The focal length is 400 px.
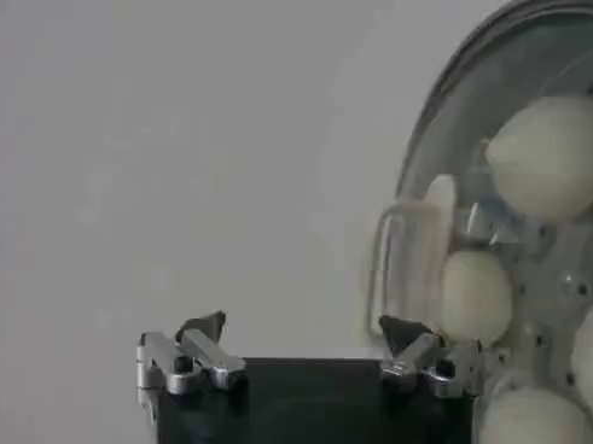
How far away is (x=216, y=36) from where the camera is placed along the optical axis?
0.536m

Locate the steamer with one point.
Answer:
[442, 133]

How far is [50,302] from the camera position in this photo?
20.73 inches

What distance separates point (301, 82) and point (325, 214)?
0.606 feet

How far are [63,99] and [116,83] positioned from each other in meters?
0.071

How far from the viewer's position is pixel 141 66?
52.9 centimetres

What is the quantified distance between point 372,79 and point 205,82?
23.0cm

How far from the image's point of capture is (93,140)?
0.526 metres

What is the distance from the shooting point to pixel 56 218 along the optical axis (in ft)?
1.719

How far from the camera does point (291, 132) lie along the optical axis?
21.79 inches

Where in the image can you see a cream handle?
[395, 272]

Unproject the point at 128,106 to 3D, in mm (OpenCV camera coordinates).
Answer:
(-225, -154, 530)

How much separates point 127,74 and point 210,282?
0.303 metres

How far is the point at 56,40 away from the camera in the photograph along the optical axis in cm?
51.1

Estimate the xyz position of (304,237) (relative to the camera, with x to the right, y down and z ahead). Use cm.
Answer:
(1.2, 2.2, 57.0)

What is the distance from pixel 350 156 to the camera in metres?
0.566
